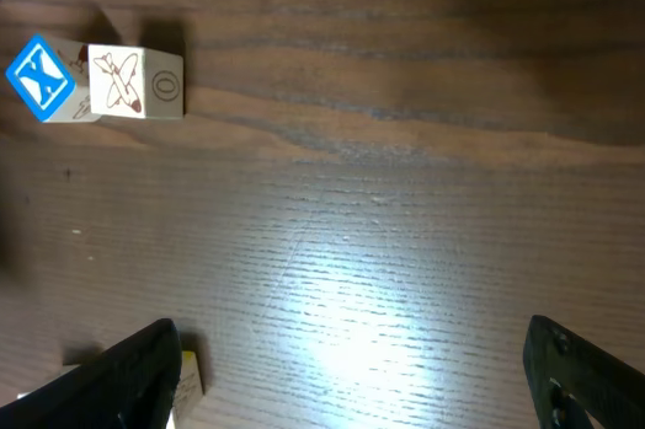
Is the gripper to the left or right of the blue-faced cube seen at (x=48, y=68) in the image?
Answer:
right
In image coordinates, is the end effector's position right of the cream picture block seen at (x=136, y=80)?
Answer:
Yes.
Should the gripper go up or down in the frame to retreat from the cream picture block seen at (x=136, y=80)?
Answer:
down
